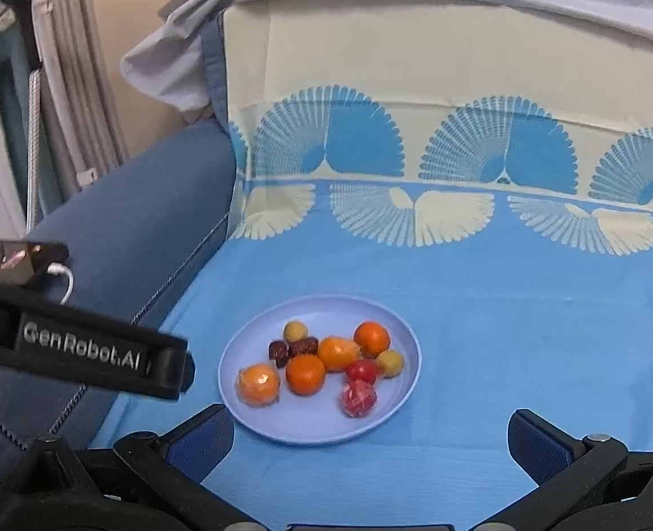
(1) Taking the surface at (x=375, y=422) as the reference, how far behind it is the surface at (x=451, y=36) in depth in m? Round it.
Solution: 0.27 metres
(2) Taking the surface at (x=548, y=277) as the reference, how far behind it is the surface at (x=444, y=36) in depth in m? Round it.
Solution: 0.11 metres
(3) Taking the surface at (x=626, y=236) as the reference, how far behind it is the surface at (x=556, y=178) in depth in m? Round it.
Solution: 0.10 metres
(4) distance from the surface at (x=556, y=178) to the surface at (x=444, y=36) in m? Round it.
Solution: 0.31 metres
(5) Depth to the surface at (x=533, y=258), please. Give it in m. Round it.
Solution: 0.53 metres
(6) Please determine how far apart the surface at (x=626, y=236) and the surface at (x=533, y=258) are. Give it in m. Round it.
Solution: 0.19 metres
